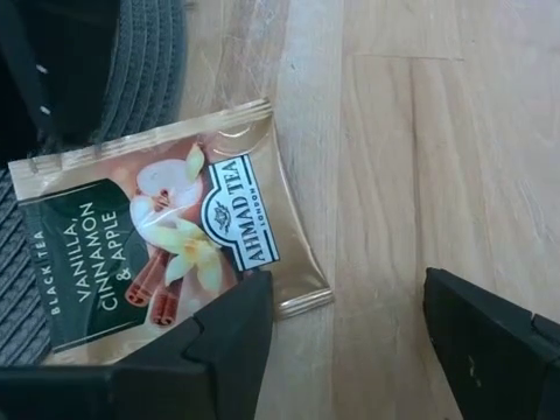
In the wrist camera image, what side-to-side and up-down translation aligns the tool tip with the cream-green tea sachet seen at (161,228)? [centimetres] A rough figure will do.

Left 5 centimeters and up 1 centimeter

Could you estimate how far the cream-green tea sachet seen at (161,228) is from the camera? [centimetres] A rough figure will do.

11 centimeters

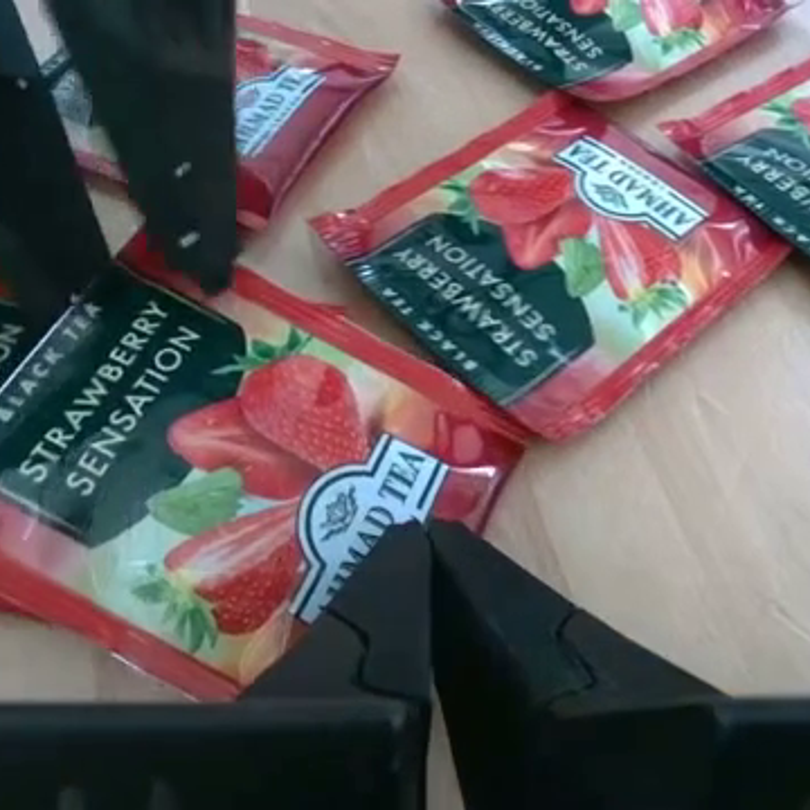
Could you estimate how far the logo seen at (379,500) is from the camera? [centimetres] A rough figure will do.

11 centimeters

